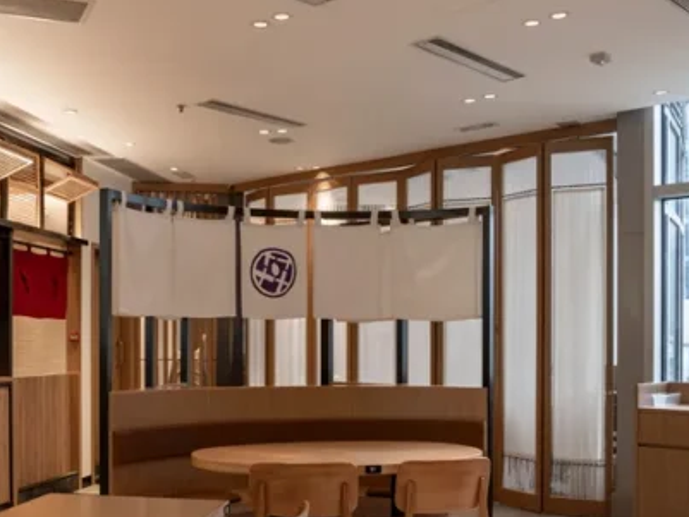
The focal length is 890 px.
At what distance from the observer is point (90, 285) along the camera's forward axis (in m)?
9.28

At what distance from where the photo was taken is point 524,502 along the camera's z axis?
26.5ft

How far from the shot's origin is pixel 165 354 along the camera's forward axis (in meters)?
9.00

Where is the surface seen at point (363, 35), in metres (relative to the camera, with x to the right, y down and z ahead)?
(0.09, -1.36, 5.77)

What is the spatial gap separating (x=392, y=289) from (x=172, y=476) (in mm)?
2098

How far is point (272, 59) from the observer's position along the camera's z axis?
242 inches

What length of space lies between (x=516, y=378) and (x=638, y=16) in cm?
371

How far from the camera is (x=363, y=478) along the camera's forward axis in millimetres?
5628

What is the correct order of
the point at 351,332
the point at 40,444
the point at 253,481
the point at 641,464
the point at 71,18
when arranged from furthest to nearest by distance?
1. the point at 351,332
2. the point at 40,444
3. the point at 641,464
4. the point at 71,18
5. the point at 253,481

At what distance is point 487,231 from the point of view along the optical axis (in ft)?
21.1

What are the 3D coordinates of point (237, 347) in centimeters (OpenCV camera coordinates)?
(-102, 86, 833)

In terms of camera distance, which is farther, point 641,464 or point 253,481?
point 641,464

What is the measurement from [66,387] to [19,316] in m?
0.89

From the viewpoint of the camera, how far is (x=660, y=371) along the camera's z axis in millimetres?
7572

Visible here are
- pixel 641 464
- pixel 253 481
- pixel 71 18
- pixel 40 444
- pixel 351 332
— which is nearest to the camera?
pixel 253 481

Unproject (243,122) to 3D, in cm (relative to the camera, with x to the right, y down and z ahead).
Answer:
(-89, -114, 780)

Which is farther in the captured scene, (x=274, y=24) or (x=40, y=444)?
(x=40, y=444)

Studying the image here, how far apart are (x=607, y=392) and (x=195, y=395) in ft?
12.4

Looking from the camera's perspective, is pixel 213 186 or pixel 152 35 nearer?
pixel 152 35

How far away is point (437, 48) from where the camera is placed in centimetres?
606

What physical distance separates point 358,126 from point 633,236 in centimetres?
248

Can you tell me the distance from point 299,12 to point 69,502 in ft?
10.6

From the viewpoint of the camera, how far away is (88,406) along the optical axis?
928cm
